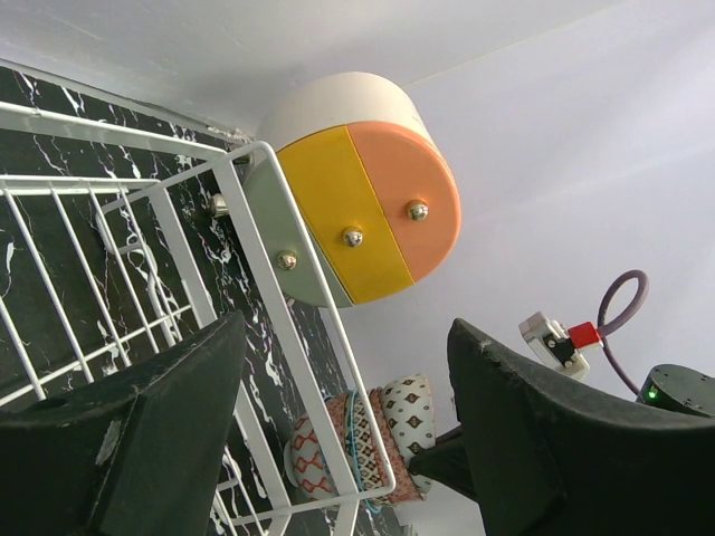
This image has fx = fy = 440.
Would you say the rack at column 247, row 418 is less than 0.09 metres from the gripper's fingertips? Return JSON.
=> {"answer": false}
